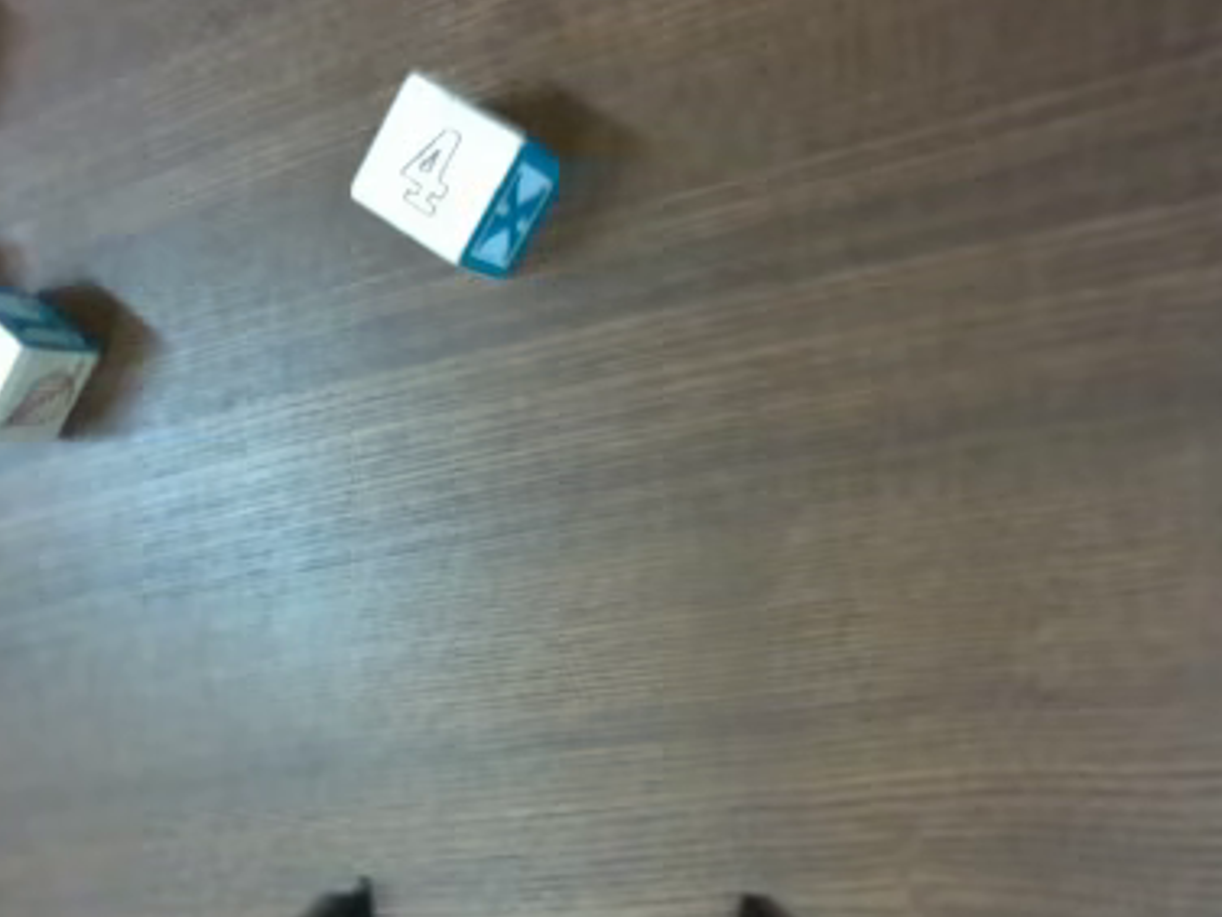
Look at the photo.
<question>Measure the width of the block at 453,180 from the image. I need it in cm.</question>
<answer>It measures about 4.0 cm.</answer>
<question>Find the depth of the block at 453,180. I need it in cm.</question>
<answer>Depth: 22.3 cm.</answer>
